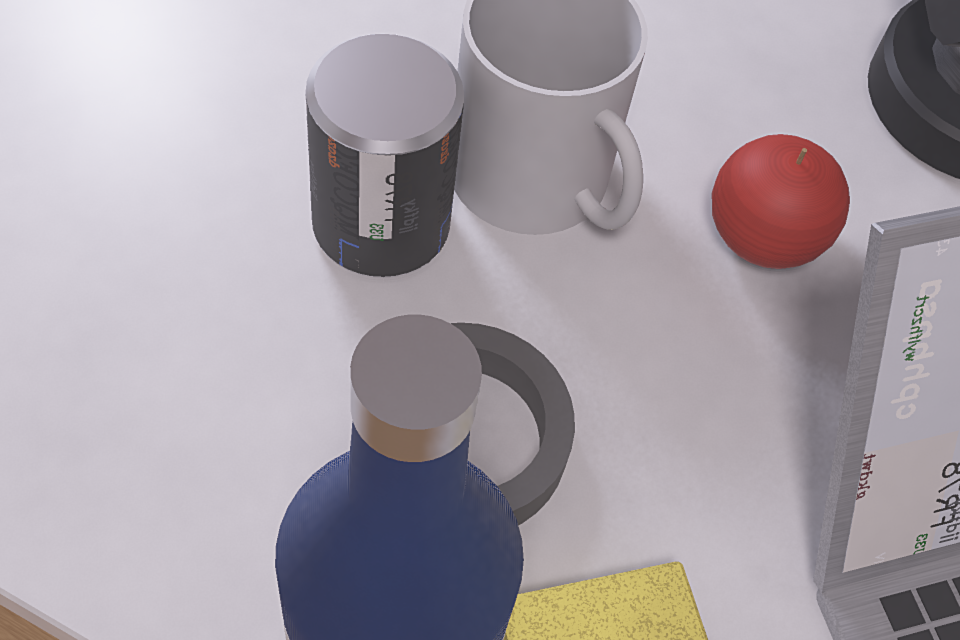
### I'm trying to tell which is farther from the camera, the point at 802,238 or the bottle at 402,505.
The point at 802,238

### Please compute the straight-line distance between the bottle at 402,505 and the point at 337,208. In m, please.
0.318 m

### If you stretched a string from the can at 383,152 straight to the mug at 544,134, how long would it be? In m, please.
0.088 m

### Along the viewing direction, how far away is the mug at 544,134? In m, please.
0.606 m

